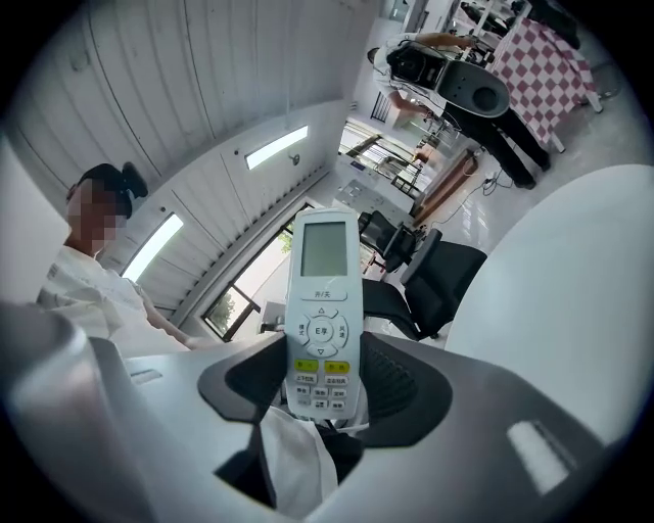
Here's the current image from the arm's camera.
- farther object (the AC remote at (323, 297) | point (233, 140)): Point (233, 140)
- point (246, 162) depth value: 5.4 feet
- line length point (233, 140) to the AC remote at (323, 297): 7.8 feet
- point (230, 273) depth value: 9.1 feet
- depth of point (205, 210): 6.2 feet
- farthest of point (330, 112) and point (427, 239): Point (330, 112)
- est. distance point (330, 112) to point (205, 210): 10.0 feet
